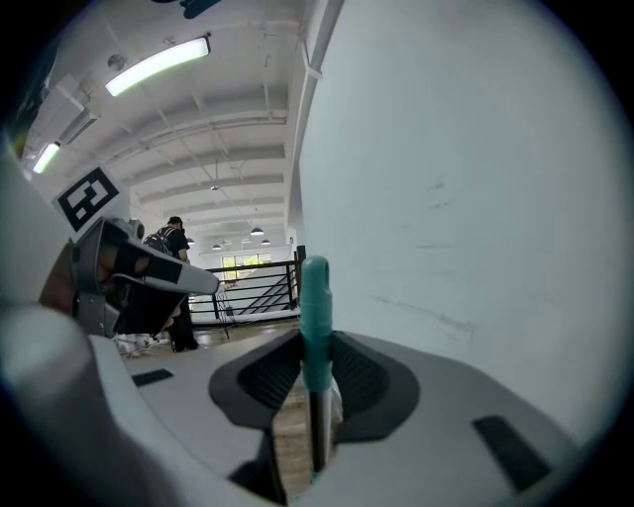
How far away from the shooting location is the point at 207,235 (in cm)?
598.8

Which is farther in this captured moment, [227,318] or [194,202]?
[194,202]

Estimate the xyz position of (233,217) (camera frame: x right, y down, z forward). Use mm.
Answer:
(-3550, -1556, 5725)

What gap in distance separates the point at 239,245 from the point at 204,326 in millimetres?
4760

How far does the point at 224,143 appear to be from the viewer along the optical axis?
2.419 m

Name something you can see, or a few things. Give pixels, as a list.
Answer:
- mop handle (315, 326)

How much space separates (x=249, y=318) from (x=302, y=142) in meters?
2.656

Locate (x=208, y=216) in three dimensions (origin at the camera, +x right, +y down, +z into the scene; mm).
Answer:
(-4622, -1609, 5430)

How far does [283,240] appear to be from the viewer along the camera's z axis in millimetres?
6724

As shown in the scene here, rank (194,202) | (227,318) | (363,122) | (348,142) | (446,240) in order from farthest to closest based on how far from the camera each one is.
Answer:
(194,202) → (227,318) → (348,142) → (363,122) → (446,240)

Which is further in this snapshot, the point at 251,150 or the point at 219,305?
the point at 251,150

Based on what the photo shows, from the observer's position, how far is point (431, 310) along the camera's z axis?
209mm

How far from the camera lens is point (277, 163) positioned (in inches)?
141.36

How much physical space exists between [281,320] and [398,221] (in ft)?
8.220

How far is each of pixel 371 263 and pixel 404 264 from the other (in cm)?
12.1

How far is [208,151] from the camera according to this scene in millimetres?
2529

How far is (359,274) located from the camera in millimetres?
464

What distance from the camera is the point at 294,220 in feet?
12.732
